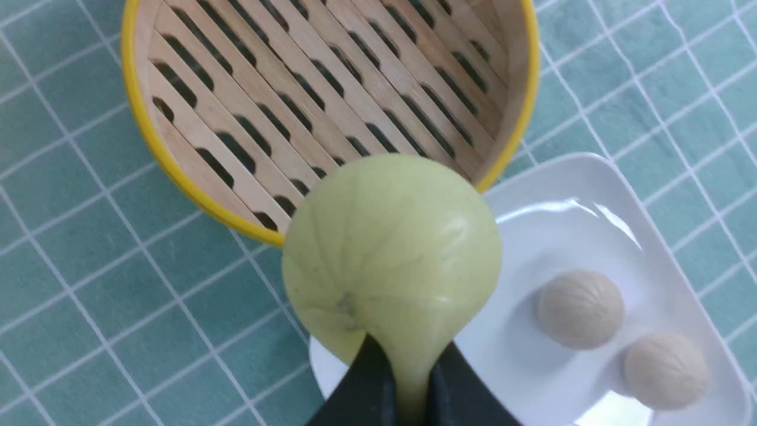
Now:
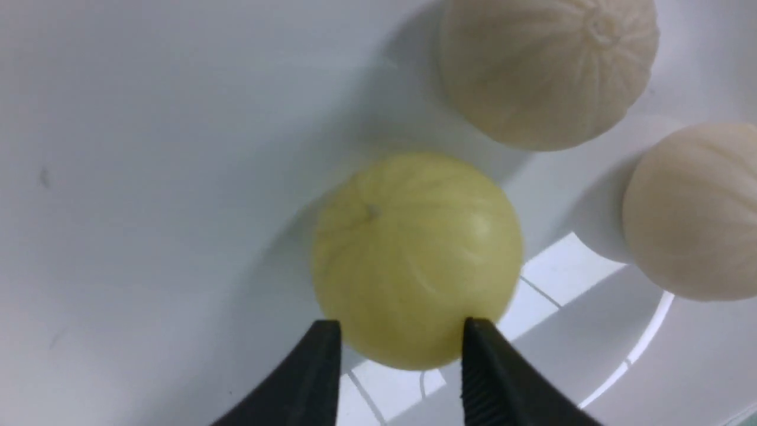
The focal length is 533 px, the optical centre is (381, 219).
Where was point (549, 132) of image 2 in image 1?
[590, 349]
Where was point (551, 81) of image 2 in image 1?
[587, 332]
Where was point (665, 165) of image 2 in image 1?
[644, 357]
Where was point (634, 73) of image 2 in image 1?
[619, 326]
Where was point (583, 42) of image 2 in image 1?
[597, 318]
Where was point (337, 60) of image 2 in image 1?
[495, 320]
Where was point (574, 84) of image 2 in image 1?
[596, 332]
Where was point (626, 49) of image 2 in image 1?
[614, 319]
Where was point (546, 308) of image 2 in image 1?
out of view
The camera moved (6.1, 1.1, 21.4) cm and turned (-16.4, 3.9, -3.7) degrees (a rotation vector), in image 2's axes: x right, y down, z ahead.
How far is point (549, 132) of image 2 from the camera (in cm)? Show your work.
In image 1: (590, 349)
Lens distortion: small
With the camera's turn undone = (590, 349) rotated by (16.4, -3.9, 3.7) degrees = (540, 204)
Disparity in y = 204 - 132 = 72 px
Pixels from centre = 204 - 219 = -15 px
Depth = (focal length * move down - pixels from centre * move ahead) / disparity = (533 * 1.1 - (-15) * 21.4) / 72 = (586.3 - (-321)) / 72 = 907.3 / 72 = 12.6 cm
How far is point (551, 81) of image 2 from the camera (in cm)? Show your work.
In image 1: (587, 332)
Lens distortion: small
With the camera's turn undone = (587, 332) rotated by (16.4, -3.9, 3.7) degrees = (540, 188)
Disparity in y = 188 - 81 = 107 px
Pixels from centre = 188 - 219 = -31 px
Depth = (focal length * move down - pixels from centre * move ahead) / disparity = (533 * 1.1 - (-31) * 21.4) / 107 = (586.3 - (-663.4)) / 107 = 1249.7 / 107 = 11.7 cm
